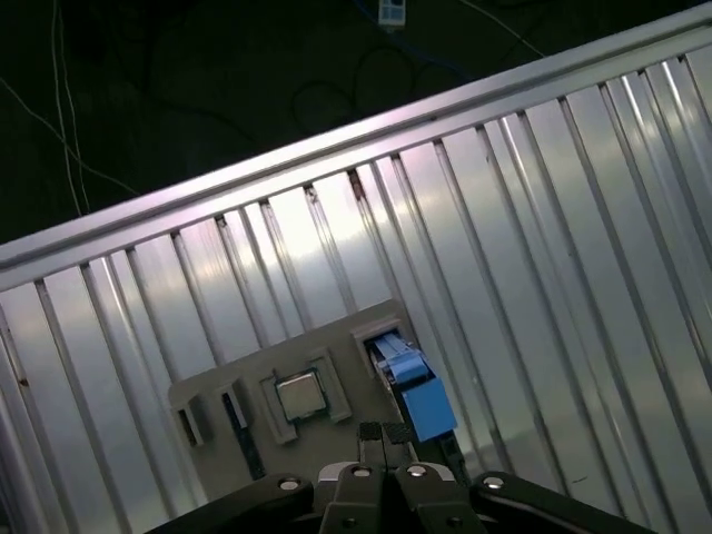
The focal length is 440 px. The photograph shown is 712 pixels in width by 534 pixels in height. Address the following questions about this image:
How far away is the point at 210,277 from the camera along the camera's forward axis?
37.6 centimetres

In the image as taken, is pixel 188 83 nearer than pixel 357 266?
No

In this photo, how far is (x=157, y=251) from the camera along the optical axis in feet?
1.23

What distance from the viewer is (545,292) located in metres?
0.39

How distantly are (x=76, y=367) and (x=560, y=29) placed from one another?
4.803 feet

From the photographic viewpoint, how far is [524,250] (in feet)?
1.28

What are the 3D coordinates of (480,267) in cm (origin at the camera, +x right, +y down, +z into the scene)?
(11.1, -0.4, 38.7)

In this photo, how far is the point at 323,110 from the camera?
1.22m

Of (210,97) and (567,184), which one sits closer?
(567,184)

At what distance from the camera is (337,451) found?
36.4 centimetres

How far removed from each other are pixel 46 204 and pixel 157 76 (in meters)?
0.46

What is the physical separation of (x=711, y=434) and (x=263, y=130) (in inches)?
44.56

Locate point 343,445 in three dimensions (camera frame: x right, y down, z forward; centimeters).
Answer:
(-0.8, 14.3, 36.4)

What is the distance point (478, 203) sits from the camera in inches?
15.24

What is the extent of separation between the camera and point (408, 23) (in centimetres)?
124.3

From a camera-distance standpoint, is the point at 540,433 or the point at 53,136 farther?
the point at 53,136

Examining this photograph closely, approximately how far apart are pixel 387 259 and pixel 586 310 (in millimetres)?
182
